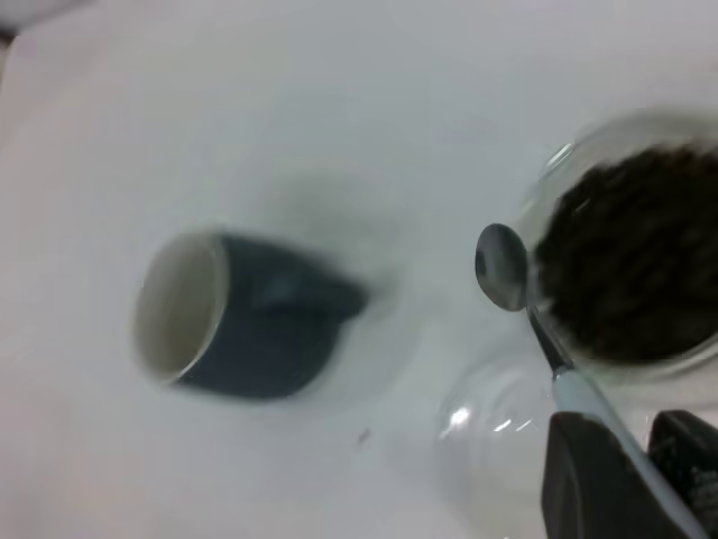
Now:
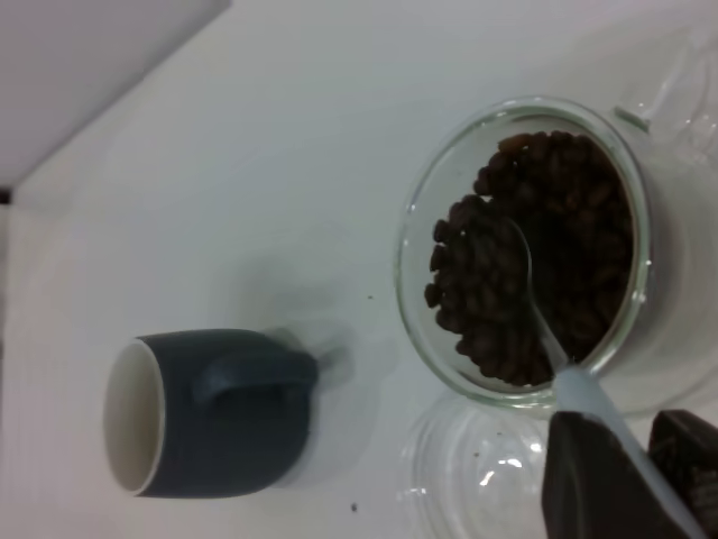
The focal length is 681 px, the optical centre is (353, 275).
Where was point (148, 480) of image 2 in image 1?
[188, 367]
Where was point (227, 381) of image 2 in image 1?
[290, 294]
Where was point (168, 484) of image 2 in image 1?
[205, 376]
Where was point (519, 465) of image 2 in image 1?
hidden
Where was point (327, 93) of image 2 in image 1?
[423, 35]
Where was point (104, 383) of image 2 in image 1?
[94, 261]
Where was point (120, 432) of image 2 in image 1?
[152, 317]
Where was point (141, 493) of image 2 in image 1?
[179, 379]
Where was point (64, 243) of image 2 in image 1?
[67, 107]
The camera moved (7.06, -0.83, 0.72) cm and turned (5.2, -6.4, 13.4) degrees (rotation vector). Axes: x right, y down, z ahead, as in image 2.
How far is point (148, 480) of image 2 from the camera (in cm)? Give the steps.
Same point in image 1: (188, 367)
Lens distortion: small
Without the rotation = (188, 367) rotated by (-5.2, 6.4, -13.4) degrees = (297, 455)
Disparity in x = 297 - 148 = 149 px
Pixels from centre = 297 - 353 = -56 px
Depth = (focal length × move right - pixels from centre × move ahead) / disparity = (681 × 7.06 - (-56) × 0.72) / 149 = (4807.86 - (-40.32)) / 149 = 4848.18 / 149 = 32.5 cm
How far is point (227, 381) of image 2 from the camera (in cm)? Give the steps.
Same point in image 1: (290, 294)
Lens distortion: small
Without the rotation = (290, 294) rotated by (-5.2, 6.4, -13.4) degrees = (379, 361)
Disparity in x = 379 - 227 = 152 px
Pixels from centre = 379 - 353 = 26 px
Depth = (focal length × move right - pixels from centre × move ahead) / disparity = (681 × 7.06 - 26 × 0.72) / 152 = (4807.86 - 18.72) / 152 = 4789.14 / 152 = 31.5 cm
